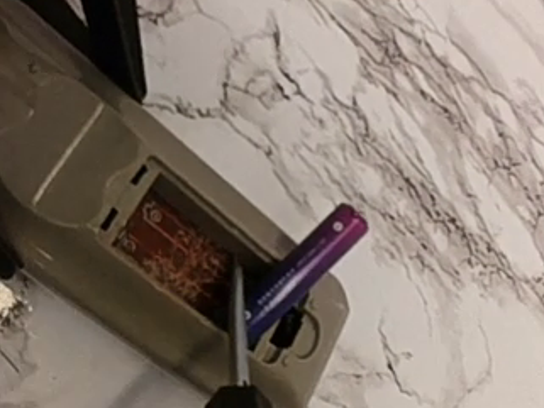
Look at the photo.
the point at (139,139) depth (from camera): 13.1 centimetres.
nearest to cam (the point at (461,303)|the point at (288,407)): The point at (288,407).
less depth (the point at (175,380) vs the point at (521,14)): The point at (175,380).
closer: the point at (402,190) or the point at (239,100): The point at (239,100).
the point at (402,190)–the point at (175,380) distance: 11.5 centimetres.
